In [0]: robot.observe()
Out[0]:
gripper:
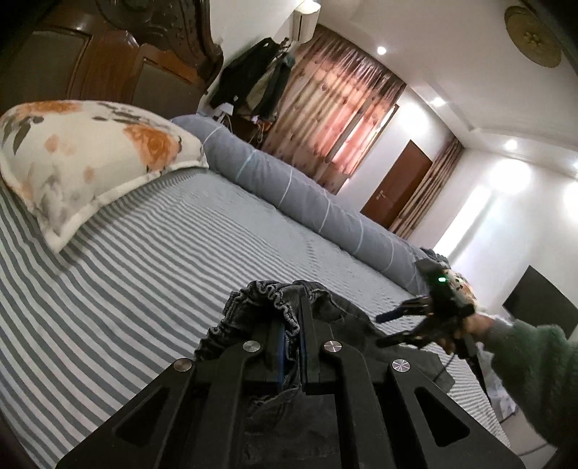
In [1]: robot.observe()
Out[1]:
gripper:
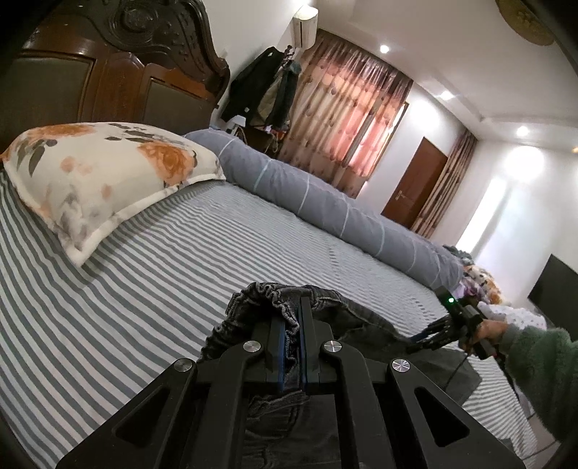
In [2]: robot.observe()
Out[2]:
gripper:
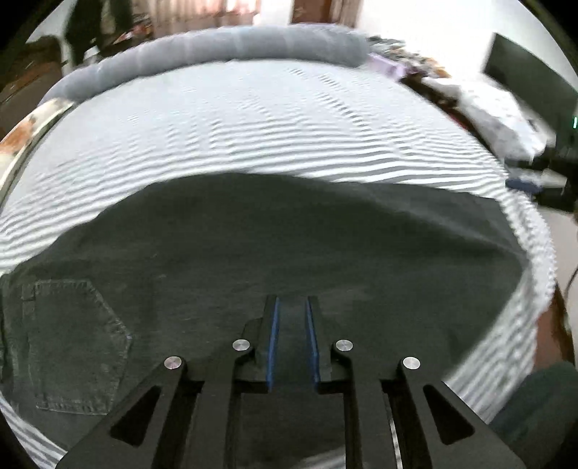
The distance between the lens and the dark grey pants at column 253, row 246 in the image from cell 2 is 17 centimeters.
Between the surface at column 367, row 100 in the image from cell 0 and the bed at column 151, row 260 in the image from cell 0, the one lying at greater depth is the surface at column 367, row 100 in the image from cell 0.
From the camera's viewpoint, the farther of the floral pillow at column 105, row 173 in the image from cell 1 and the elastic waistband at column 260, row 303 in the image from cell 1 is the floral pillow.
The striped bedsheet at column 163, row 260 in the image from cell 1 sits 29 centimeters from the camera.
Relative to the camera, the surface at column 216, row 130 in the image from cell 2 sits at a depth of 27 centimeters.
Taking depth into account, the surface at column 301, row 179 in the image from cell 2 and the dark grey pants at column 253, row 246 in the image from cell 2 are 8 centimeters apart.
